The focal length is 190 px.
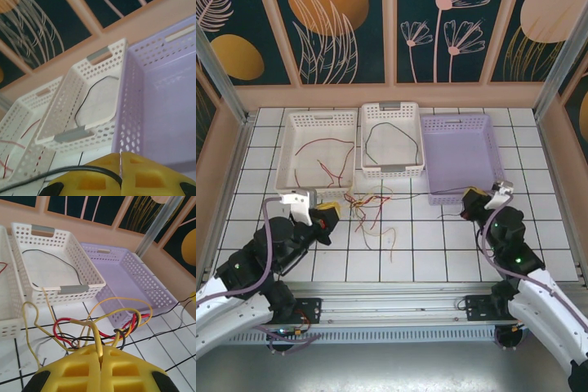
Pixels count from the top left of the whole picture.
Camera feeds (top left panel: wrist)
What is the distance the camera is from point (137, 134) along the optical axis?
0.327m

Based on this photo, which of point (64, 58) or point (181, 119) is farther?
point (64, 58)

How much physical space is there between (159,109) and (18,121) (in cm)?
53.4

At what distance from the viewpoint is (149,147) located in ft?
1.048

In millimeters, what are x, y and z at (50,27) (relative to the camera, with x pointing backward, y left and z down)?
(-618, 153, -228)

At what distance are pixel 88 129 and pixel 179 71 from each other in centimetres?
23.6

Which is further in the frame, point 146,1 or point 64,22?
point 64,22

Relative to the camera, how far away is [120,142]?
27.7 centimetres

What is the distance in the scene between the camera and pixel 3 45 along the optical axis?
0.711 m

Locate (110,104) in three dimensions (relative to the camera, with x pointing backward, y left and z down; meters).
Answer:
(-0.477, -0.031, 0.017)

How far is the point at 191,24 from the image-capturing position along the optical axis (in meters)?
0.376

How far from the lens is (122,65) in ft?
1.320

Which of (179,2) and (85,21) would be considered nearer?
(179,2)

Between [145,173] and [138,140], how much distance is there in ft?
0.855

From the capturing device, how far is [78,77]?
610 mm

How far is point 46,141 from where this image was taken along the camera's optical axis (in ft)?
1.274

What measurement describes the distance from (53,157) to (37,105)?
294 millimetres
